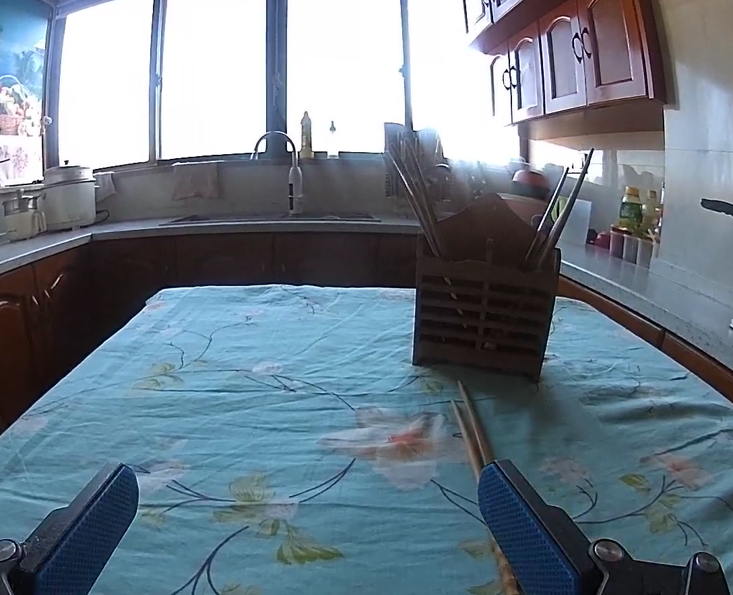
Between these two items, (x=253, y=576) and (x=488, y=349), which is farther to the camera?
(x=488, y=349)

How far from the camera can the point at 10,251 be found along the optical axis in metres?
0.987

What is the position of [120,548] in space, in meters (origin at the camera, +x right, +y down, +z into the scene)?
(-0.129, 0.133, 0.163)

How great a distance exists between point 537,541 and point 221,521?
19.0 cm

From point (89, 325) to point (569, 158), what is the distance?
7.009ft

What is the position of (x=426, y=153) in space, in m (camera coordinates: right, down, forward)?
(0.270, -0.626, 1.721)

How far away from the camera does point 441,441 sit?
29.8cm

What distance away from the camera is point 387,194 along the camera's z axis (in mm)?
1745

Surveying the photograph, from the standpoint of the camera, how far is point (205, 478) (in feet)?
0.768

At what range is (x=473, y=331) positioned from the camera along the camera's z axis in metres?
0.417

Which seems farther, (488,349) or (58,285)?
(58,285)

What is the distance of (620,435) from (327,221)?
1.200 m

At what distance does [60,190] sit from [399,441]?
6.106 ft

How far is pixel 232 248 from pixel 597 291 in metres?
1.119

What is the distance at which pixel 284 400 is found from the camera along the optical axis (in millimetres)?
345

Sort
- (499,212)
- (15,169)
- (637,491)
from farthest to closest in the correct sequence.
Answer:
(15,169), (499,212), (637,491)

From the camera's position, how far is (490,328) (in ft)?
1.349

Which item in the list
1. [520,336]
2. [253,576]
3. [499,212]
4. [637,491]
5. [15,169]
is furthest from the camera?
[15,169]

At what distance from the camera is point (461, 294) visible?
0.412 metres

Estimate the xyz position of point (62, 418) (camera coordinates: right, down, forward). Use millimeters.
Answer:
(-252, 97, 269)

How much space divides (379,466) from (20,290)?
118.2cm

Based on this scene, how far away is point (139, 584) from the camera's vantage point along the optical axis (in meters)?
0.145

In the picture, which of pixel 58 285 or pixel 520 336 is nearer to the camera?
pixel 520 336
